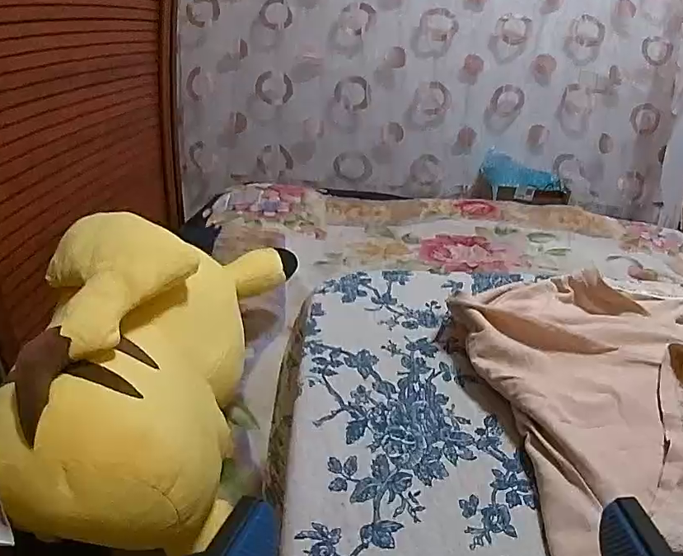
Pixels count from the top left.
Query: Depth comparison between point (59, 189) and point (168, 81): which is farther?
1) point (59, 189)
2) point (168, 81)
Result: 2)
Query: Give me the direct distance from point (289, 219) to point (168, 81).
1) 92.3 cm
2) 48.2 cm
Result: 2)
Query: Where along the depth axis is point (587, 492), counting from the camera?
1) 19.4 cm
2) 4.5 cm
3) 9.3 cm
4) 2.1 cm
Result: 1)
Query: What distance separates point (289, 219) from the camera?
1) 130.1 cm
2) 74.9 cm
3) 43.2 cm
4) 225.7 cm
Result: 1)
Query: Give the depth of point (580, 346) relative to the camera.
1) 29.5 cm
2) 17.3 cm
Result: 1)
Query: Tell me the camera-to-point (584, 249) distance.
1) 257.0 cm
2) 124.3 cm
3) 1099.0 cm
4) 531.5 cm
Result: 2)
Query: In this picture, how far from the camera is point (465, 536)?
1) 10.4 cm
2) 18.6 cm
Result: 2)
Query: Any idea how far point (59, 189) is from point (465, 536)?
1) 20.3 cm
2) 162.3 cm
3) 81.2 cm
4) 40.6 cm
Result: 3)
